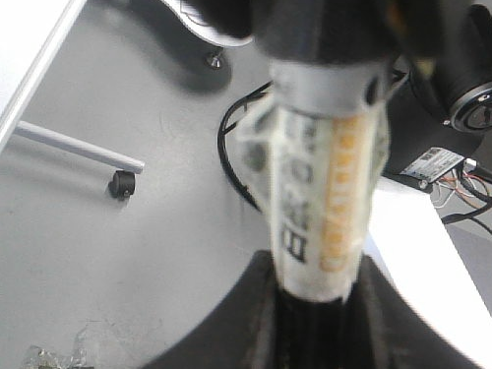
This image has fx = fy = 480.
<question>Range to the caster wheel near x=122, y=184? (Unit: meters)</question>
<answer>1.094 m</answer>
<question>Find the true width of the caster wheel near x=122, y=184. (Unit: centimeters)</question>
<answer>5.5 cm</answer>
